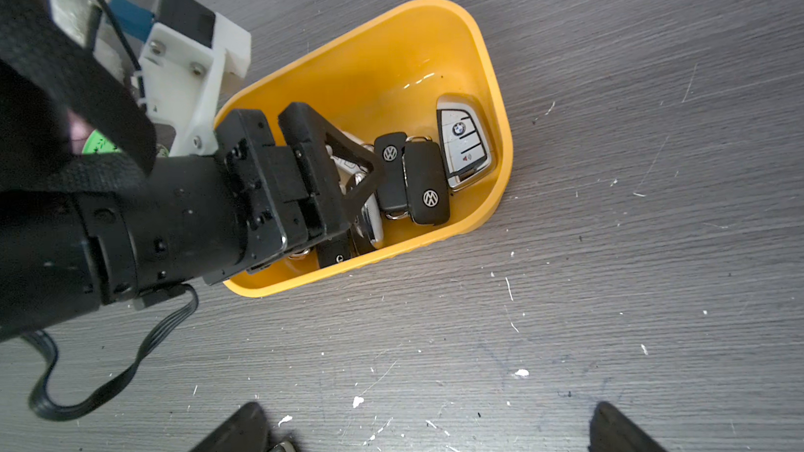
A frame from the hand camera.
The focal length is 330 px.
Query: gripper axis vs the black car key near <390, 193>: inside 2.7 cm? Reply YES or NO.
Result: NO
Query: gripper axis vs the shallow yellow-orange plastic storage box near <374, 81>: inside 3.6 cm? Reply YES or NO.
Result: NO
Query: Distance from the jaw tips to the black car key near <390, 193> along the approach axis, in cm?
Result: Close to 18.4 cm.
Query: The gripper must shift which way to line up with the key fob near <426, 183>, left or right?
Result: Left.
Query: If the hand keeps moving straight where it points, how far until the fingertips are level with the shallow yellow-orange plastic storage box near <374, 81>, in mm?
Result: Estimated 248 mm.
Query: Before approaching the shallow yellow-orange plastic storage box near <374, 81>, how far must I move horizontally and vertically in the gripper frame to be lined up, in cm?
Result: It's 5.7 cm left and 6.7 cm up.
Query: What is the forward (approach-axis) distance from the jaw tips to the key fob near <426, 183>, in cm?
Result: I'd say 17.9 cm.
